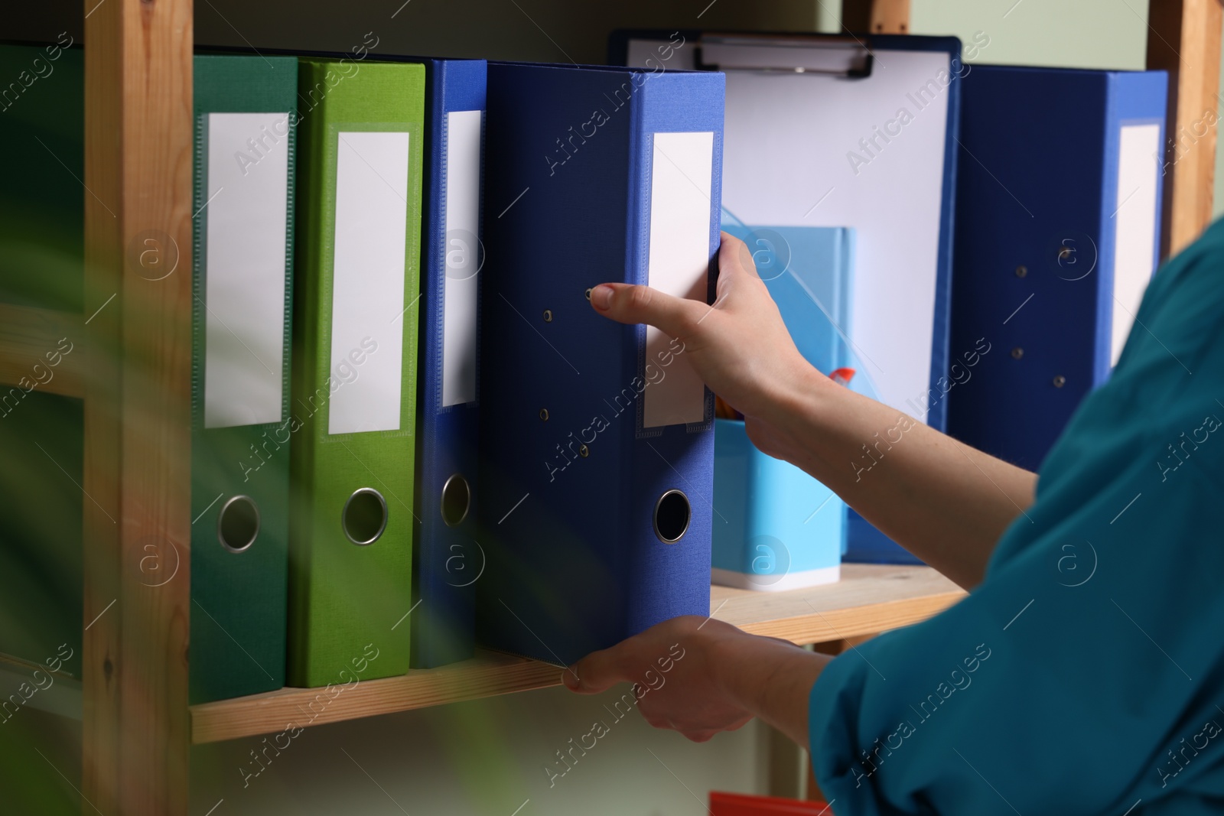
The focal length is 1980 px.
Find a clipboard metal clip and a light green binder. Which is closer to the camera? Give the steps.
Clipboard metal clip: pixel (785, 55), depth ≈ 125.1 cm
Light green binder: pixel (353, 367), depth ≈ 98.4 cm
Compare the depths: 98.4 < 125.1
Closer to the camera: light green binder
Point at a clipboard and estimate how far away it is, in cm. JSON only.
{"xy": [848, 177], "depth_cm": 126.0}
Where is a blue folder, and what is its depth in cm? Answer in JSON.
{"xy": [450, 367], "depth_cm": 102.7}
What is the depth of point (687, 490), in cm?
105.7
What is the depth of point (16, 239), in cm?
103.7
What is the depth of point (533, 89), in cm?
103.1
